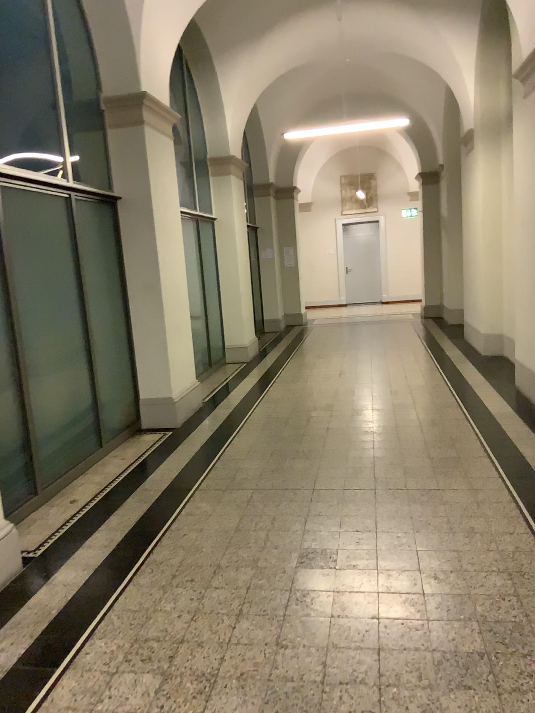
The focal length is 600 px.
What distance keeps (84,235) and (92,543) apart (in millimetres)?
2497

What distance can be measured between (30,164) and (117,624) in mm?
2971

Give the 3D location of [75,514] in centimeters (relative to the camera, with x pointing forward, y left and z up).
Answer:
(382, 122, -100)

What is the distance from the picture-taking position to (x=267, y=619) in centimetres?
258

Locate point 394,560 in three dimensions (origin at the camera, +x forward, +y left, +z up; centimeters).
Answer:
(297, -63, -100)

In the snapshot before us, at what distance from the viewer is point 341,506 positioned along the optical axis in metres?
3.66

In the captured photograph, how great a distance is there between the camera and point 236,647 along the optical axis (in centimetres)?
241

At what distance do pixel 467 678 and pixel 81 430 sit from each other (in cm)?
341

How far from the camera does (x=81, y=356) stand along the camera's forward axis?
15.6ft

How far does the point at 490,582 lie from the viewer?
271 centimetres

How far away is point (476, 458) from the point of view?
426 centimetres

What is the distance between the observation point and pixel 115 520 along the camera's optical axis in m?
3.70

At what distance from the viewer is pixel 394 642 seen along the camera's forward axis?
2372 millimetres

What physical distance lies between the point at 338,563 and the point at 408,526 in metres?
0.54

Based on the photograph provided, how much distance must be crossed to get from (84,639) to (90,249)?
3.22 metres

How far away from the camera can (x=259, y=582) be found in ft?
9.42

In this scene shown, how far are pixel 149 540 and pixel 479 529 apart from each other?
181cm

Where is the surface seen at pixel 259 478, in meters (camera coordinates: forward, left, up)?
(4.27, 0.06, -0.86)
